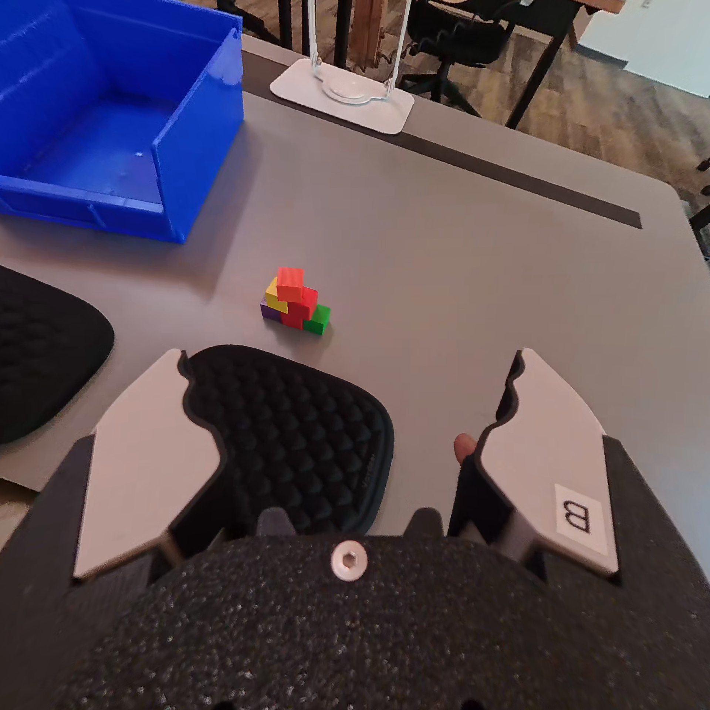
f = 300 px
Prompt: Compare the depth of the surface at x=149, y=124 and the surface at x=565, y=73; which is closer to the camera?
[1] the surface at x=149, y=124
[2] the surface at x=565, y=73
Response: 1

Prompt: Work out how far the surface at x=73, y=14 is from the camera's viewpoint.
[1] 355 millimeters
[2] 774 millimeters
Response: 1

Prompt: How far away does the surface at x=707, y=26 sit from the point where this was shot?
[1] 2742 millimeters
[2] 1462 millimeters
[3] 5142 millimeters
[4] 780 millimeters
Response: 1

